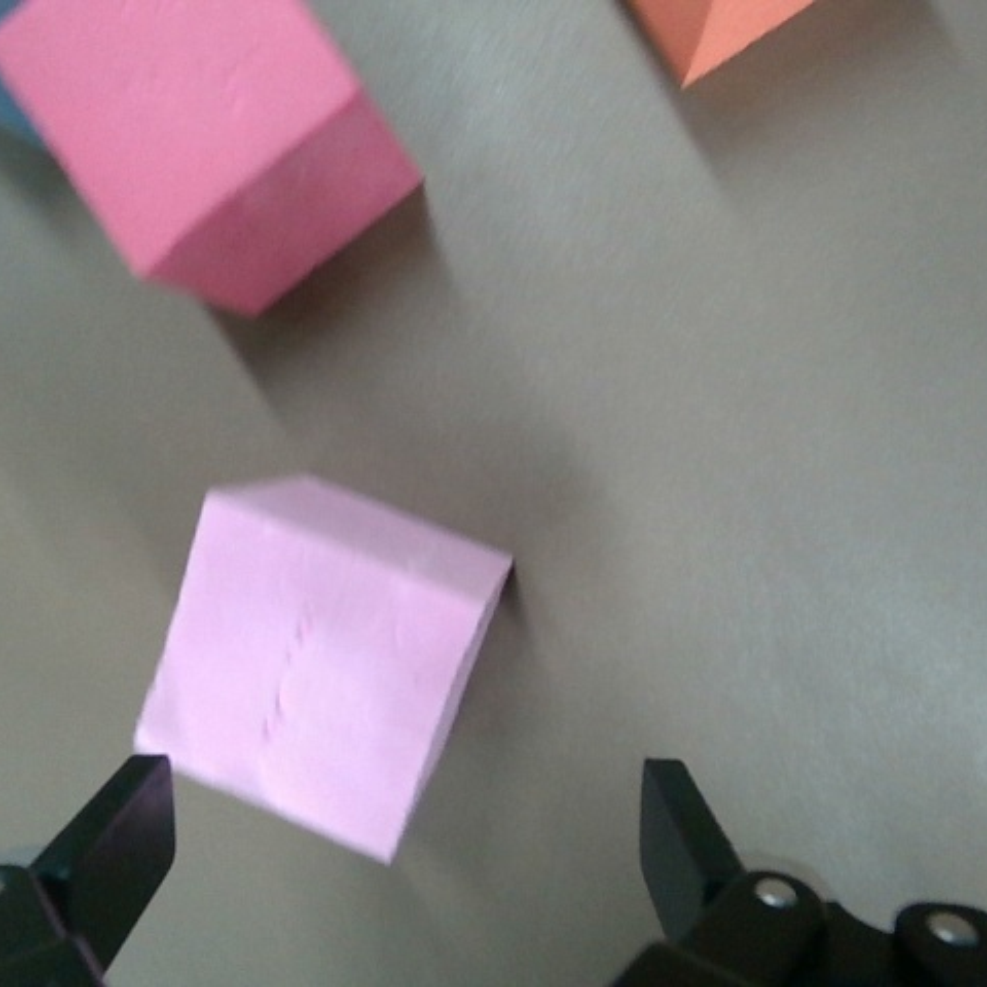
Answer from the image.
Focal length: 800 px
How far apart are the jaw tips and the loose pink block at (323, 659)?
34 mm
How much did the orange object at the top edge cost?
Can't tell from the photo.
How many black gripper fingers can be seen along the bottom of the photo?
There are two black gripper fingers, one on the left and one on the right.
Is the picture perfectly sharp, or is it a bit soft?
The picture is a bit soft and slightly blurry.
